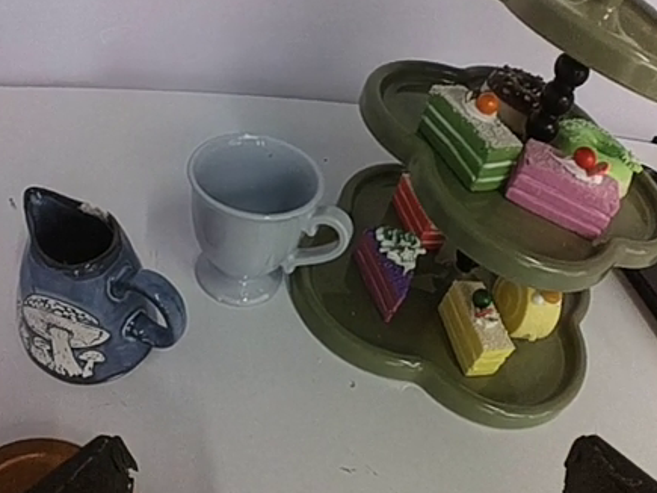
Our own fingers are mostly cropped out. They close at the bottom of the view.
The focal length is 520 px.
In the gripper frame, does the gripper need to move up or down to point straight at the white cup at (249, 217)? Go down.
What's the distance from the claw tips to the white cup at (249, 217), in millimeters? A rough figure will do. I'd put it at 209 mm.
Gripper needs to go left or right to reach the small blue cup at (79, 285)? Confirmed: left.
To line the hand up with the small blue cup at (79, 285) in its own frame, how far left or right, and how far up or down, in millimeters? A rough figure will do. Go 141 mm left and 51 mm down.
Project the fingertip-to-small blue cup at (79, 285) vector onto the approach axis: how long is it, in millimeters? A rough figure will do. I'd say 139 mm.
